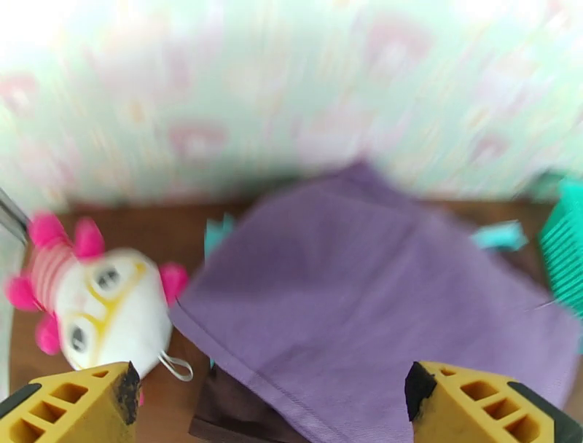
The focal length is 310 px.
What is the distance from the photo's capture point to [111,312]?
0.657 ft

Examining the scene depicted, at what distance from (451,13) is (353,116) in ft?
0.43

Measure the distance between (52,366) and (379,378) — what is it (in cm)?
33.3

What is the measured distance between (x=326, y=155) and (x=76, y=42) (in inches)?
9.81

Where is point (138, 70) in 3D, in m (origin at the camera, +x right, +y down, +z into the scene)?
(-0.107, -0.121, 0.189)

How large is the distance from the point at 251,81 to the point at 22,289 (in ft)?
0.97

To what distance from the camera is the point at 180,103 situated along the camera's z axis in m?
0.23

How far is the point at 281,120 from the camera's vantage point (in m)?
0.25

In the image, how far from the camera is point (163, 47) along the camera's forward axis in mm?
176

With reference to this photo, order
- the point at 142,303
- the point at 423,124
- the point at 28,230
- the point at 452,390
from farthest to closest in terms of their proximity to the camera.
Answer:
the point at 28,230
the point at 423,124
the point at 142,303
the point at 452,390

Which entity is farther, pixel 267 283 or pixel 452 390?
pixel 267 283

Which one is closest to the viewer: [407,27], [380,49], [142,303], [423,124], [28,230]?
[407,27]

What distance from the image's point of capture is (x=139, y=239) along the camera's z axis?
0.32 m

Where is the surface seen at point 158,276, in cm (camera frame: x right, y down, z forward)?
(-10.0, 3.9, 23.9)

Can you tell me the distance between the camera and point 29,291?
0.22 m

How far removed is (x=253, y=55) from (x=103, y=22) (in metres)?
0.12

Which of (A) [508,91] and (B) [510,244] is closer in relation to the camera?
(A) [508,91]

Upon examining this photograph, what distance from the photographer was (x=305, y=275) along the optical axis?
21.4 cm

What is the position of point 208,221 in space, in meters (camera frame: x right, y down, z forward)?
(-0.076, -0.009, 0.328)

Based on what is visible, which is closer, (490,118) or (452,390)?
(452,390)

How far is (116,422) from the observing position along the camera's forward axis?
0.07 m

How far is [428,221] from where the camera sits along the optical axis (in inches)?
9.35

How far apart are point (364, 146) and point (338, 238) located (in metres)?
0.11
